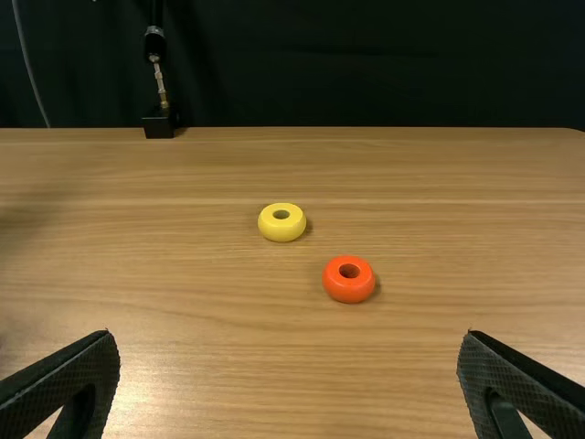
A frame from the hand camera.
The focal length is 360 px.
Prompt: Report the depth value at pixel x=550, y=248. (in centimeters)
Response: 34.4 centimeters

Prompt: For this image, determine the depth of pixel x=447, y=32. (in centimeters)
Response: 60.7 centimeters

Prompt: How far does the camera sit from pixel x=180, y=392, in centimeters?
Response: 23.3 centimeters

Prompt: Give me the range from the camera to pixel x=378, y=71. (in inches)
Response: 25.6 inches

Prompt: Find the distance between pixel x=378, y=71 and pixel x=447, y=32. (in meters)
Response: 0.127 meters

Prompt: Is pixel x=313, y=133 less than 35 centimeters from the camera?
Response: nope

